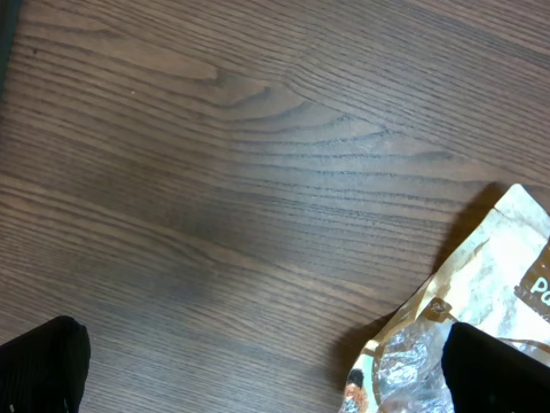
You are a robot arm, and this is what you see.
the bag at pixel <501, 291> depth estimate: 10.4 in
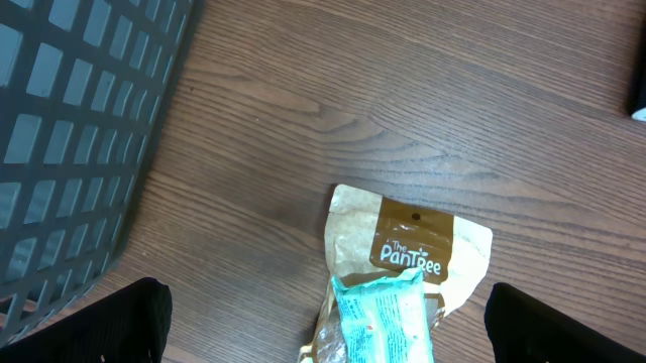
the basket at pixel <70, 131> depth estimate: 7.2 in
